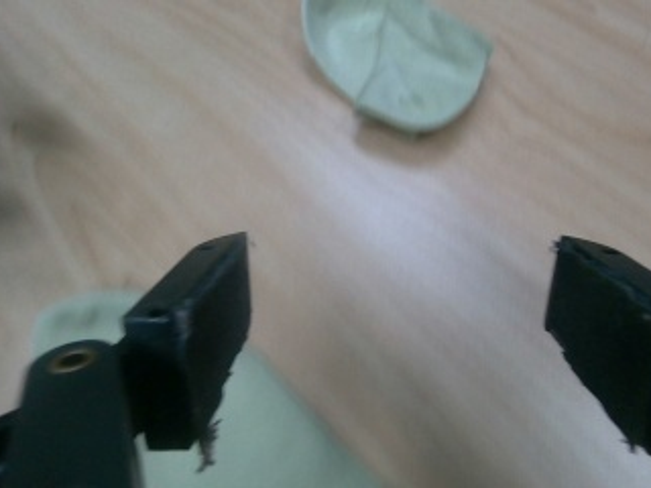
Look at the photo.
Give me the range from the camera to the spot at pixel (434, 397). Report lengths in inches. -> Roughly 6.4 in
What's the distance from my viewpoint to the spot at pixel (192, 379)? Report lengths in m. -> Roughly 0.071 m
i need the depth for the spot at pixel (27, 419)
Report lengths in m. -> Roughly 0.056 m
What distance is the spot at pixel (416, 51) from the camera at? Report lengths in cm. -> Roughly 22.1 cm
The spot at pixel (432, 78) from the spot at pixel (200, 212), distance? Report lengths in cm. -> Roughly 12.9 cm
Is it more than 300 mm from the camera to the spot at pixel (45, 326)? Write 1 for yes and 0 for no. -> 0
